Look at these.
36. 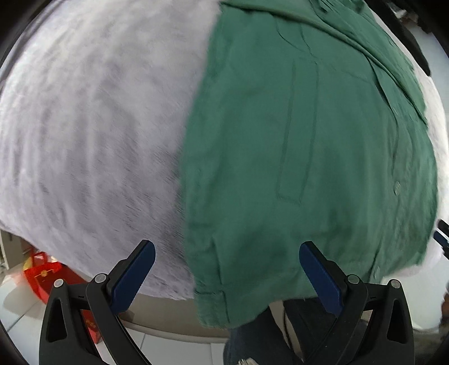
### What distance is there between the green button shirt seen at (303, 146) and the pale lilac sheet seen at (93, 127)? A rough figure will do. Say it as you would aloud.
eleven inches

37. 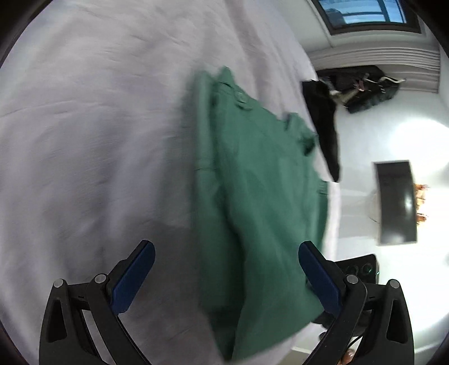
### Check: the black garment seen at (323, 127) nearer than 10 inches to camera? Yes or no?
no

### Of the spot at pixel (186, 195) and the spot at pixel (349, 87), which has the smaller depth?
the spot at pixel (186, 195)

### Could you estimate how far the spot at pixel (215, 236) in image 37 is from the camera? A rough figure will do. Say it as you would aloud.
seven inches

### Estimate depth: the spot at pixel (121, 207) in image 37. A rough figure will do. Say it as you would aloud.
five inches

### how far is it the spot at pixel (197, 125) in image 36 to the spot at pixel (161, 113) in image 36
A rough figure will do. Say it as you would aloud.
two inches

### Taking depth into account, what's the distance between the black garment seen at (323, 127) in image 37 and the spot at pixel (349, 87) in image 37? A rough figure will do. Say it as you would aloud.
fifty-eight inches

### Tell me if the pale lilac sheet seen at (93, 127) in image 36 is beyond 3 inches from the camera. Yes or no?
yes

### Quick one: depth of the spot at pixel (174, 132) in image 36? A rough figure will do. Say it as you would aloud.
seven inches

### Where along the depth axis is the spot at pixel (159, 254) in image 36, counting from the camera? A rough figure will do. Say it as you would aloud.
seven inches

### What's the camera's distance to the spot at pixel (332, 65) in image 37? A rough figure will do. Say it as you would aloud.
fifty inches

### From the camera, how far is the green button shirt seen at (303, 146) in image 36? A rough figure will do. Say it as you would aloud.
seven inches

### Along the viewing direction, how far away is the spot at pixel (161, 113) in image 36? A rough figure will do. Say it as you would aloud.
seven inches

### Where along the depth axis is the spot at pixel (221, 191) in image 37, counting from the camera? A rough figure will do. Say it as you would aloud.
seven inches

